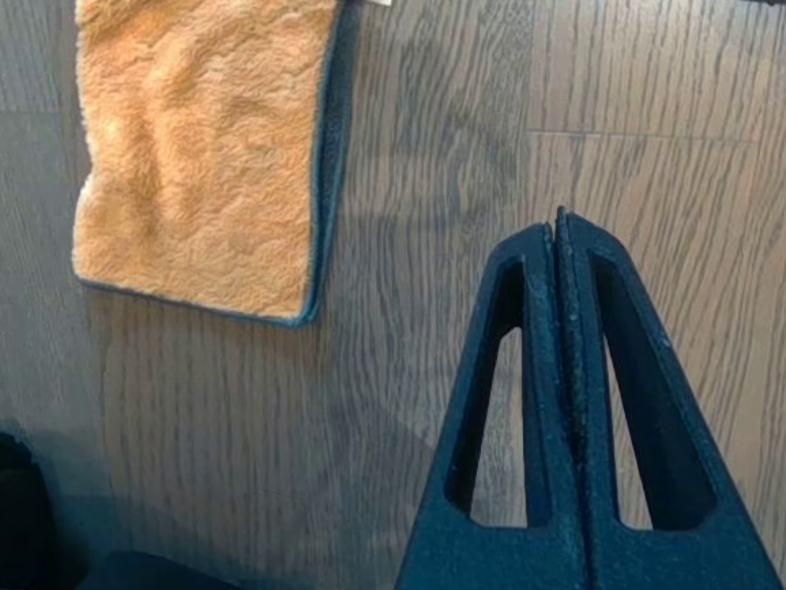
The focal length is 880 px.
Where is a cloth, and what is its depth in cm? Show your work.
Position in the image: (211, 17)
Edges: (78, 63), (349, 99)
Size in pixels = √((349 − 78)² + (99 − 63)²) = 273 px
Physical size ≈ 14.1 cm
Distance = focal length × physical size ÷ size in pixels = 880 × 14.1 ÷ 273 = 45.5 cm
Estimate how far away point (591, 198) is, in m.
0.480
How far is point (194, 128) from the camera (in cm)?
46.4
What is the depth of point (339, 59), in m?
0.455
